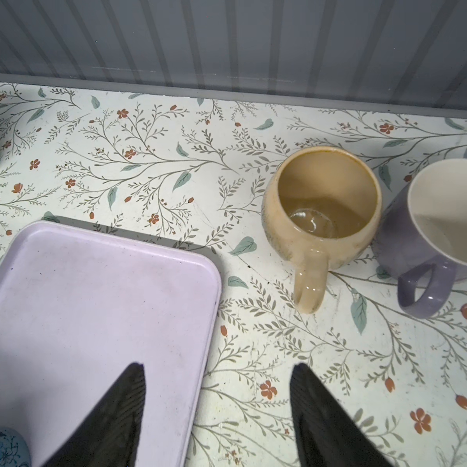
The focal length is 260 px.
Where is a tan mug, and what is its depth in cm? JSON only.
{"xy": [323, 193], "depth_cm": 27.2}
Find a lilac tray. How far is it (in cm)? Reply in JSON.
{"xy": [92, 302], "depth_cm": 29.3}
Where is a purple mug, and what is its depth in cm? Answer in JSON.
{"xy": [458, 227], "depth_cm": 25.4}
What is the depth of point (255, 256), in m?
0.292
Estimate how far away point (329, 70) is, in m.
0.351
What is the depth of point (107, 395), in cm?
7.8
